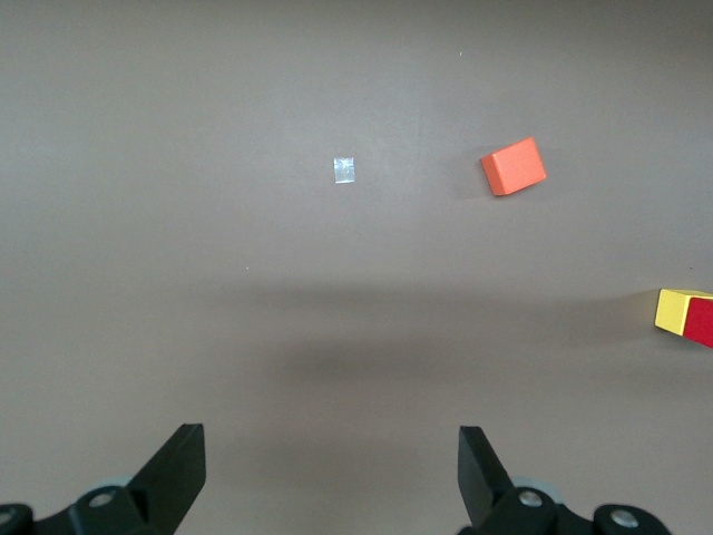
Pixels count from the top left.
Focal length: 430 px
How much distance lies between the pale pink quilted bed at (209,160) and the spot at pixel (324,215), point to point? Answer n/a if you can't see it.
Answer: n/a
What distance separates the yellow cube from the camera? Answer n/a if you can't see it.
Answer: About 524 mm from the camera.
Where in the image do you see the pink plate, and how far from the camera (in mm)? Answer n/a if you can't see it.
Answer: n/a
Measure the spot at pixel (562,198) to the spot at pixel (412,407), straight line.
Answer: Just about 325 mm.
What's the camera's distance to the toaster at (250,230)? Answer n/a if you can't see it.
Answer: n/a
